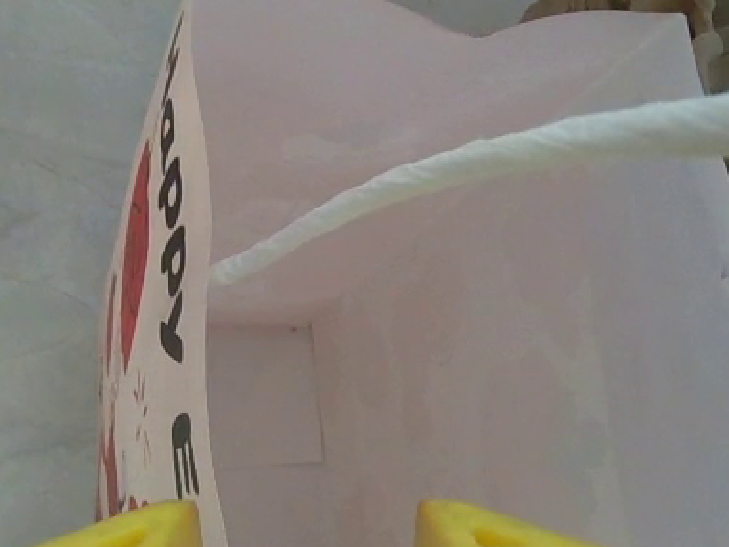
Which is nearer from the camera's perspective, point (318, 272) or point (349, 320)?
point (318, 272)

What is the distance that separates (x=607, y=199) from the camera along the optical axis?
0.189m

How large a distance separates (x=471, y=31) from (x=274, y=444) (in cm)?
31.5

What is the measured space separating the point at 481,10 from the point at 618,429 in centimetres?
41.3

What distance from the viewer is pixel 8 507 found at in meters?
0.318

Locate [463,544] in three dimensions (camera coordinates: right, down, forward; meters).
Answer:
(0.010, 0.028, 0.078)

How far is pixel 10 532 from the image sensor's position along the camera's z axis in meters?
0.315

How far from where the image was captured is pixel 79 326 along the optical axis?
1.165ft

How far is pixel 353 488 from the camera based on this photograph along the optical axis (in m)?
0.348

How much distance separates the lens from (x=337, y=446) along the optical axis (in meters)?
0.367

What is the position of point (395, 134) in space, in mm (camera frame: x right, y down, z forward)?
(8, -37, 202)

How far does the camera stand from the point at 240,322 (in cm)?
38.3

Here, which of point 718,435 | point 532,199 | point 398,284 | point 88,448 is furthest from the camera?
point 88,448

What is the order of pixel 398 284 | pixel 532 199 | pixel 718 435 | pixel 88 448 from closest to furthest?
pixel 718 435
pixel 532 199
pixel 398 284
pixel 88 448

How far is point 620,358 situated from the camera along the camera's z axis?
0.601 feet

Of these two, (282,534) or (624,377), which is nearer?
(624,377)

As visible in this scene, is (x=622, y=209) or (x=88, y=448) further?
(x=88, y=448)

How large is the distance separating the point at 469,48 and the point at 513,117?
33mm

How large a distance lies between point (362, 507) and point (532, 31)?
0.237 metres

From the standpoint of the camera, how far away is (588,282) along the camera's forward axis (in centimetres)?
19.4

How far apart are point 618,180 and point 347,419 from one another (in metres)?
0.206

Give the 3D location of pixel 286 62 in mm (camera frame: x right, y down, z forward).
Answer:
(-17, -47, 165)

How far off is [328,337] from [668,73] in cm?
24.0
